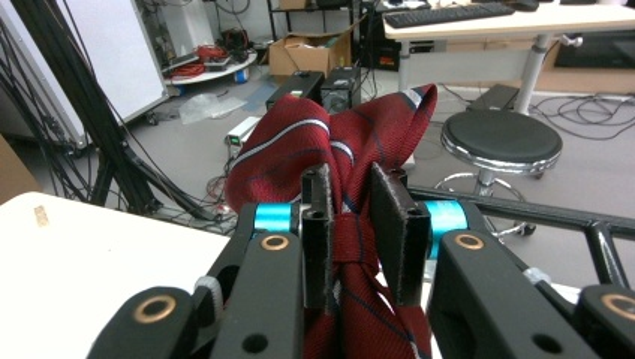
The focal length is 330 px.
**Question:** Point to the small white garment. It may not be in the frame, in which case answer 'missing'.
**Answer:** missing

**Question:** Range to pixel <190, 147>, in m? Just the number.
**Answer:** 1.89

